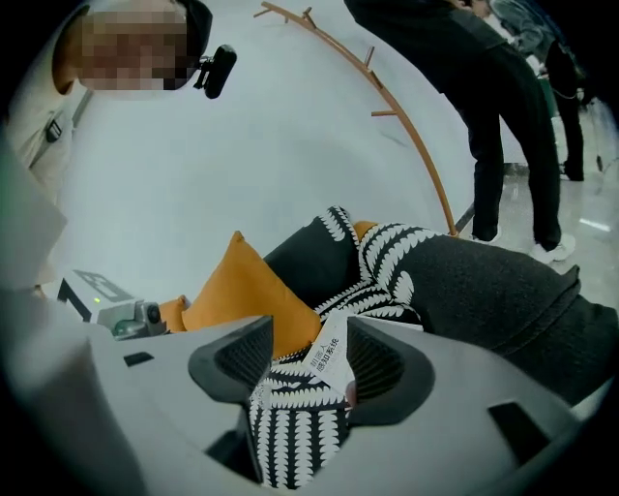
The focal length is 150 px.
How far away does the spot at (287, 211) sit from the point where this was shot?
56.6 cm.
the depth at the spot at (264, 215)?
Around 56.0 cm.
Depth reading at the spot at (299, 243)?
The spot at (299, 243) sits about 53.2 cm away.
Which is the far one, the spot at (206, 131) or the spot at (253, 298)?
The spot at (206, 131) is further away.
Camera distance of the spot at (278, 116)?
I'd estimate 46.4 cm.
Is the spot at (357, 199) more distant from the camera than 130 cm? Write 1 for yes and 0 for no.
0
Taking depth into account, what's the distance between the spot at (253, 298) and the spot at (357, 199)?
It comes to 53.1 cm.
